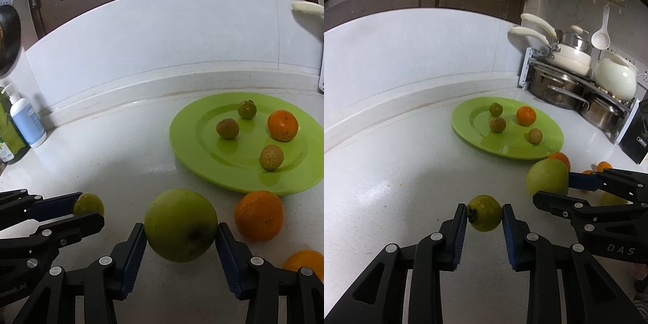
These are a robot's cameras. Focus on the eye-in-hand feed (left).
Prompt: Check whether the distance from the camera to the spot at column 41, row 215 exceeds 20 centimetres. (Y/N)
Response: N

Prompt: Which has the larger distance to the camera, the green plate located at column 319, row 165 or the green apple located at column 180, row 224?
Response: the green plate

Prompt: Could you work out the distance between the spot at column 233, row 321 and the green apple located at column 180, row 224? Round it. Write numbers in words.
Response: nine centimetres

Prompt: From this vantage point, how far off is the spot at column 109, row 124? Round it. Write numbers in words.
Response: thirty-four centimetres

Prompt: Measure the straight-line distance from the spot at column 109, row 124 to the green plate located at column 319, row 165. Round it. Write numbers in words.
Response: thirty-five centimetres

Prompt: distance from camera to the spot at column 177, row 46? Round it. Write numbers in words.
Response: thirty-one centimetres

Prompt: Estimate the distance that separates the spot at column 41, row 215 and the spot at column 177, row 46. Round it. Write numbers in words.
Response: thirty-six centimetres

Prompt: Find the depth of the spot at column 73, row 206. Round it. Write numbers in words.
Response: fourteen centimetres

